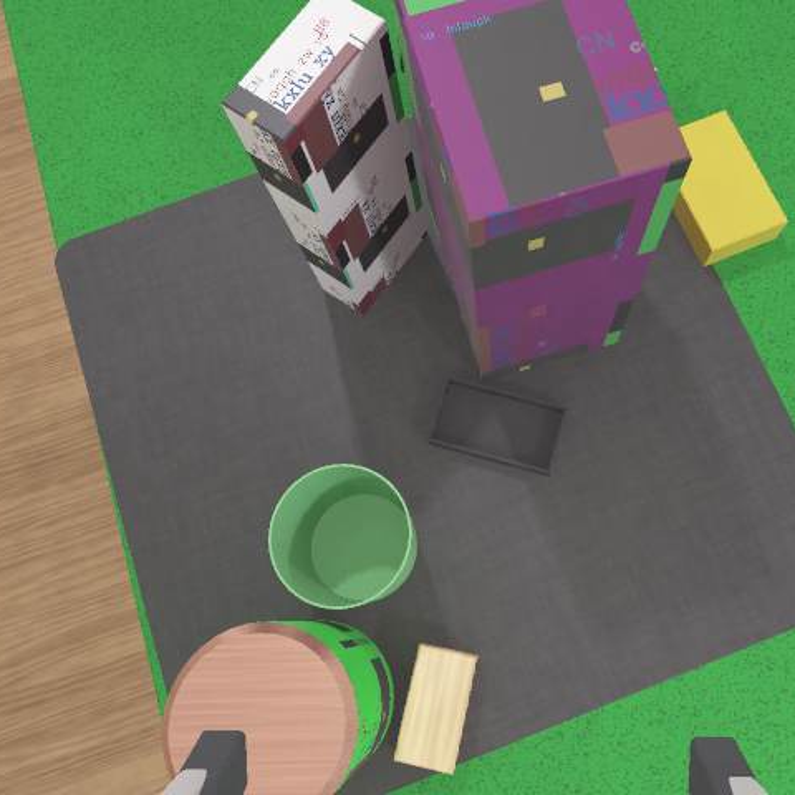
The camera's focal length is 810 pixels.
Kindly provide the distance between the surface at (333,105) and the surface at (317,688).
Roughly 21.8 centimeters.
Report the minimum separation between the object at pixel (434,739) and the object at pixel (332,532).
Roughly 2.8 centimeters.
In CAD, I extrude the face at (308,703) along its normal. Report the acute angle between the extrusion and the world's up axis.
Roughly 0 deg.
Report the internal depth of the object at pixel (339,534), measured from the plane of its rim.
Roughly 6.1 centimeters.
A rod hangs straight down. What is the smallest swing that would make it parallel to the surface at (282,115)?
Roughly 90 deg.
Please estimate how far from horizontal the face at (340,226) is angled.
Roughly 90 deg.
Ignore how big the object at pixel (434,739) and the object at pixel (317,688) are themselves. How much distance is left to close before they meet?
Roughly 0.7 centimeters.
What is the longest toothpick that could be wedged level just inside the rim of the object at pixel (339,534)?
Roughly 6.2 centimeters.
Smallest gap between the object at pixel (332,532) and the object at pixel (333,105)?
Roughly 9.6 centimeters.
